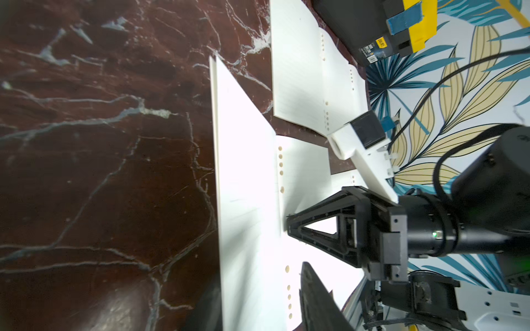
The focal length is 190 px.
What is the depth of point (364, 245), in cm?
18.6
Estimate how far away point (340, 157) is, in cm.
19.7
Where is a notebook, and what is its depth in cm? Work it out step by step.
Position in the image: (319, 86)
Endpoints: (318, 25), (321, 134)
Apparent span = √((321 − 318)² + (134 − 25)²) = 109 px
Physical span ≈ 20.8 cm
Depth = focal length × physical span ÷ apparent span = 190 × 20.8 ÷ 109 = 36.3 cm
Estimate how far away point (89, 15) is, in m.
0.113
